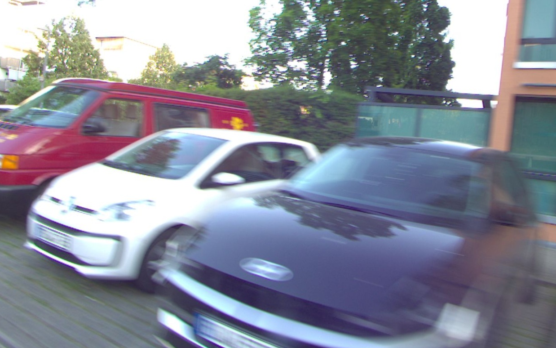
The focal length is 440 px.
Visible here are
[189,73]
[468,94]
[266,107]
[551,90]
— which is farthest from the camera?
[189,73]

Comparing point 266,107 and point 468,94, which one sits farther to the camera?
point 266,107

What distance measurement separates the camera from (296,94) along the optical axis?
11.5 m

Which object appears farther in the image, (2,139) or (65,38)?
(65,38)

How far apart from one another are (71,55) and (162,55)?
12.7 metres

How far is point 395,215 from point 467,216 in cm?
52

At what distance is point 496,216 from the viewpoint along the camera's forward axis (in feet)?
9.19

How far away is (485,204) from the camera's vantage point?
282 centimetres

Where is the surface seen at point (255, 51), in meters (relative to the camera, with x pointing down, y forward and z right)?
(-4.13, 15.53, -0.77)

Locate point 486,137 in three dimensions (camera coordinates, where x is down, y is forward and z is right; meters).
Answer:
(-0.73, 8.80, 4.33)

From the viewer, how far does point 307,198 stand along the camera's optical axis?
328 cm

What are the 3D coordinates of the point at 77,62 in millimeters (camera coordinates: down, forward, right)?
(-10599, 45324, -19575)

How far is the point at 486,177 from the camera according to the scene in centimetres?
311

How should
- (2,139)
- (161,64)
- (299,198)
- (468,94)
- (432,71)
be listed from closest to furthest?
1. (299,198)
2. (2,139)
3. (468,94)
4. (432,71)
5. (161,64)

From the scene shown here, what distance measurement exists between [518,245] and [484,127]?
21.2 feet

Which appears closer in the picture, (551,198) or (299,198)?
(299,198)

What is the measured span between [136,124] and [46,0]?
7335 millimetres

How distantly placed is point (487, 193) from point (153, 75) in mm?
54054

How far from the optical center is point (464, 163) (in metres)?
3.31

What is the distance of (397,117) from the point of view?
396 inches

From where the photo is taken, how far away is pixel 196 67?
22671mm

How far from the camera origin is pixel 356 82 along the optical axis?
15577 millimetres

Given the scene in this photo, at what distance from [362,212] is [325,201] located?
0.92 ft
